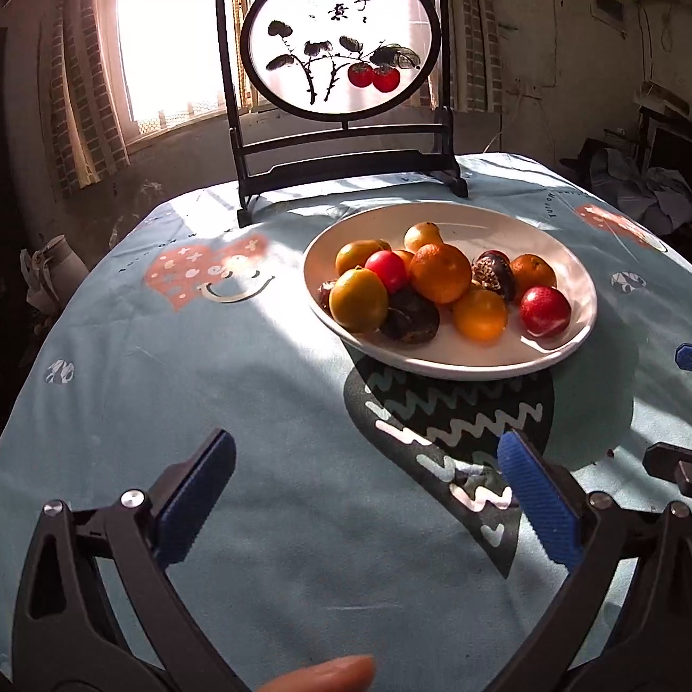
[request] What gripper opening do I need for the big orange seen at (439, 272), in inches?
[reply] 1.7 inches or so.
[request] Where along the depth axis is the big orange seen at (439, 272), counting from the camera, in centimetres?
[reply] It's roughly 21.5 centimetres from the lens.
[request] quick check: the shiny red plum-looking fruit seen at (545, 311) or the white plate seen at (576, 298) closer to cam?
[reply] The shiny red plum-looking fruit.
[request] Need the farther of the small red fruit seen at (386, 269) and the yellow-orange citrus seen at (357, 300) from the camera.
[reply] The small red fruit, by depth.
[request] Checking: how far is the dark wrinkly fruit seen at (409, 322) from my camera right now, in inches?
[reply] I'd say 8.5 inches.
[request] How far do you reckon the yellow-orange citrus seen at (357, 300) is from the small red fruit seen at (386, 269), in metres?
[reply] I get 0.046 metres.
